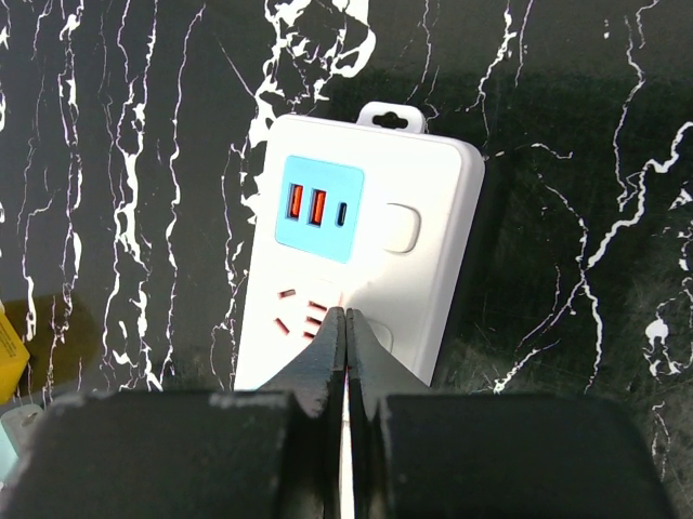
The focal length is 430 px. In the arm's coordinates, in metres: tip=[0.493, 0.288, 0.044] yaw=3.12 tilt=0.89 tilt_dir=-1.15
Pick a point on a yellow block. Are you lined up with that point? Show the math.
Yellow block: pixel (13, 351)
Where the gripper would land if it went straight down: (384, 303)
Gap right in the image ≈ -0.307 m
Gap up in the image ≈ -0.063 m
Image right, in the arm's axes = (cos(yaw), sin(yaw)) = (cos(3.12), sin(3.12)) = (-1.000, 0.022)
Image up, in the arm's axes = (-sin(yaw), cos(yaw)) = (-0.022, -1.000)
Move = gap right × image right + gap up × image up = -0.307 × (-1.000, 0.022) + (-0.063) × (-0.022, -1.000) = (0.308, 0.056) m
New position = tip + move = (0.493, 0.288) + (0.308, 0.056) = (0.801, 0.344) m
Length of the move = √(0.308² + 0.056²) = 0.313 m
Lined up (within 0.02 m)? 0.313 ≥ 0.02, so no
